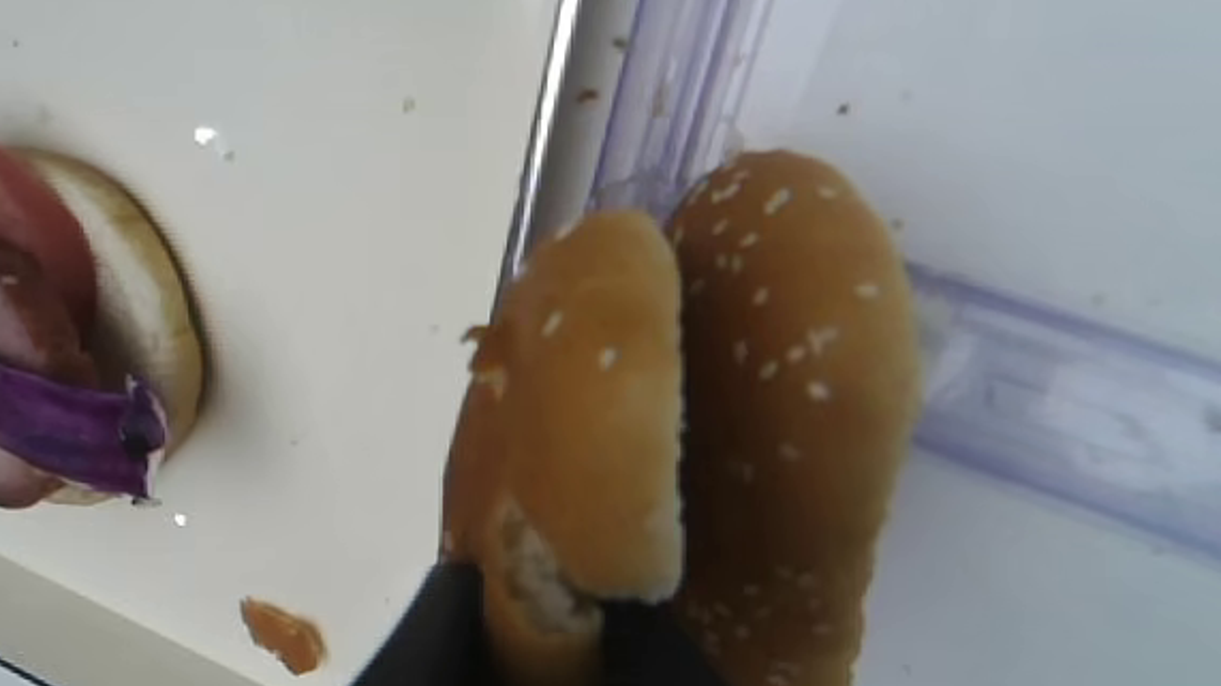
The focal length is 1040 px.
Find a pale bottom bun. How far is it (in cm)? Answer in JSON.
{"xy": [144, 338], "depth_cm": 24.0}
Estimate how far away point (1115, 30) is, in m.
0.166
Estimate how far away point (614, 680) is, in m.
0.094
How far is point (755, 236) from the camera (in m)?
0.139
